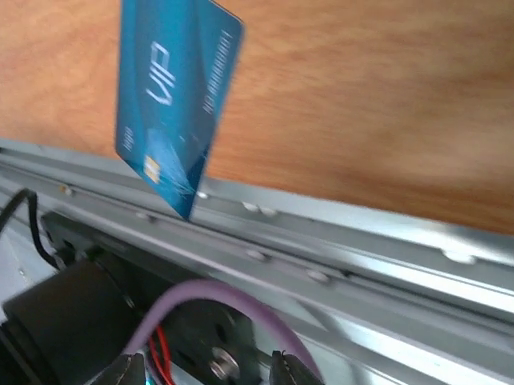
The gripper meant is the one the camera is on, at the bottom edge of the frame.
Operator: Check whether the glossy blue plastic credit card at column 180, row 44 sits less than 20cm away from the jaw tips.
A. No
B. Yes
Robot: B. Yes
